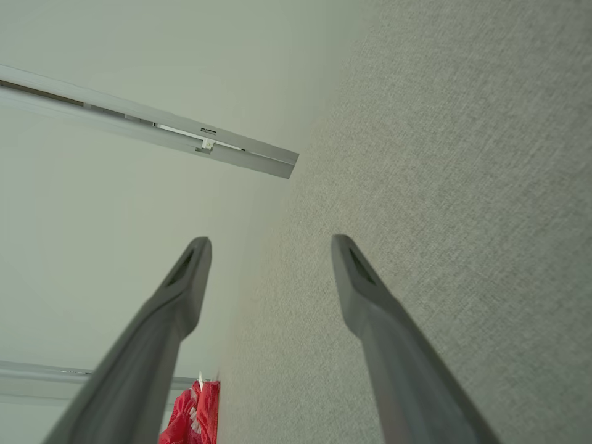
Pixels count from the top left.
What depth would a depth sensor at the camera report for the garment @ (196,417)? No need to be exact. Answer: roughly 54 centimeters
depth check: the spot at pixel (493,349) beyond the spot at pixel (362,134)? (yes/no) Answer: no
How far does the camera sit from the spot at pixel (266,116)? No need to be exact. Answer: roughly 69 centimeters
